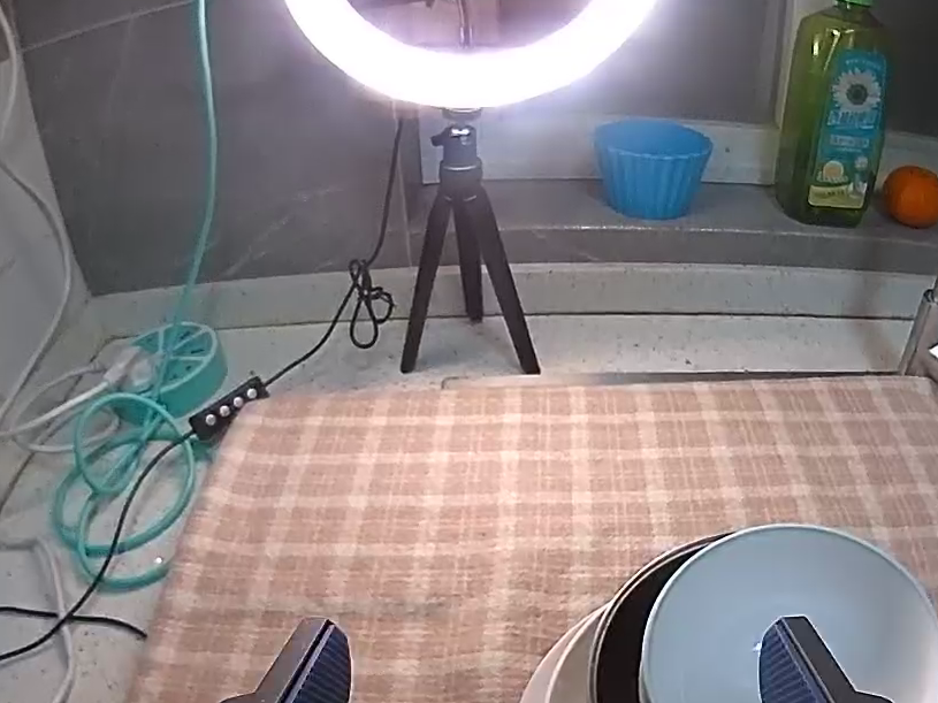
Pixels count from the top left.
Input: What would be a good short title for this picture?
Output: Ring light over a checked cloth
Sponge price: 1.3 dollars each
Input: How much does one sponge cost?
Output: One sponge costs 1.3 dollars.
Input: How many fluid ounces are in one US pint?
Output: 16 fluid ounces
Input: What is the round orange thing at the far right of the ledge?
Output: It looks like an orange or a similar citrus fruit.
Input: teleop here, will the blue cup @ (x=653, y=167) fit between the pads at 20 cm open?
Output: yes
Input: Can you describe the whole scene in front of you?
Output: I'm looking at a countertop partly covered by a checked cloth, with some stacked round dishes on it near my gripper. Behind it are a lit ring light on a tripod and a ledge holding a few items, including a bottle and a fruit. Cables are coiled on the left.
